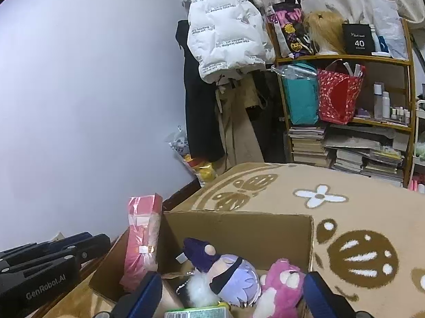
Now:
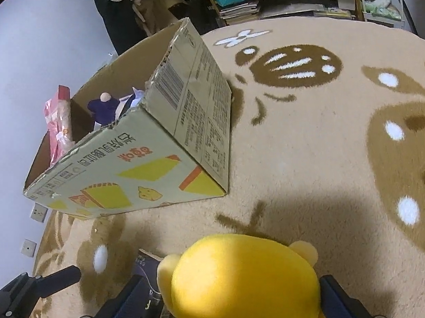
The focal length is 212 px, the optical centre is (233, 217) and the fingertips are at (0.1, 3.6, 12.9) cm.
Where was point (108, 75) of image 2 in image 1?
[213, 221]
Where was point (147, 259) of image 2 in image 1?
out of view
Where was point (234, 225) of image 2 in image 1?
out of view
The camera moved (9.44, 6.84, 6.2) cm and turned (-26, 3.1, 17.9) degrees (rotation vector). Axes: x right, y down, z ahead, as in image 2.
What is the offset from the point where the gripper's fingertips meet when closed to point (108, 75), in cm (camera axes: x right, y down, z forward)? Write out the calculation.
Same point in image 1: (213, 221)
Lens distortion: too large to triangulate
Depth ≈ 17.5 cm
Right of the camera ≈ -14.7 cm
Down from the camera ≈ -16.7 cm
From the fingertips = (right, down, depth) − fingertips = (-14.7, -16.7, 17.5) − (0.1, 3.6, 12.9) = (-14.8, -20.3, 4.6) cm
Would the fingertips close on that exact spot? no
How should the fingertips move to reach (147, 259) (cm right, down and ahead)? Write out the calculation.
Same point in image 1: out of view, so can't triangulate
Depth ≈ 16.0 cm
Right of the camera ≈ -7.0 cm
Down from the camera ≈ 3.4 cm
From the fingertips = (right, down, depth) − fingertips = (-7.0, 3.4, 16.0) − (0.1, 3.6, 12.9) = (-7.1, -0.2, 3.1) cm
Would the fingertips close on that exact spot? no
